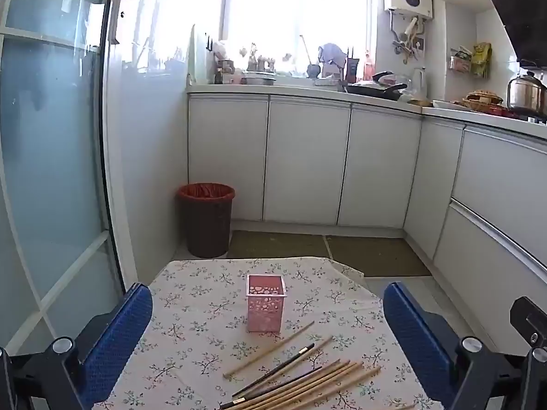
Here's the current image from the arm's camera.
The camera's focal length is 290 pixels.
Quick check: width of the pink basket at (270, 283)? ~2.7 inches
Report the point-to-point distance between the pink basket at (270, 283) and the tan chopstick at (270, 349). ~5.5 inches
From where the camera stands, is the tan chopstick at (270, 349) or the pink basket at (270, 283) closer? the tan chopstick
